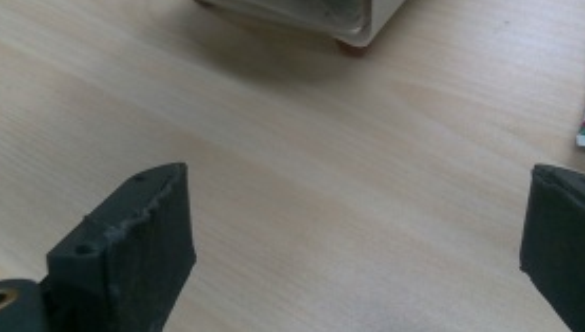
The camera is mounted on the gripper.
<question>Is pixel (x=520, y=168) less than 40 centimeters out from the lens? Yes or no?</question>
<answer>Yes</answer>
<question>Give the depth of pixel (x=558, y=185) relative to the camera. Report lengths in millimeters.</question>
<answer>85 millimeters</answer>
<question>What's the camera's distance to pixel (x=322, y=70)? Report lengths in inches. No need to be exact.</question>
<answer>8 inches</answer>
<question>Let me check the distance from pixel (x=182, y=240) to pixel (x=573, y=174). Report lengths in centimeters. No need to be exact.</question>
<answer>8 centimeters</answer>
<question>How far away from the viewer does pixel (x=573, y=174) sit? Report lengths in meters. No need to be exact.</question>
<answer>0.09 meters</answer>
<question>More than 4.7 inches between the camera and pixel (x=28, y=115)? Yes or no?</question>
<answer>Yes</answer>
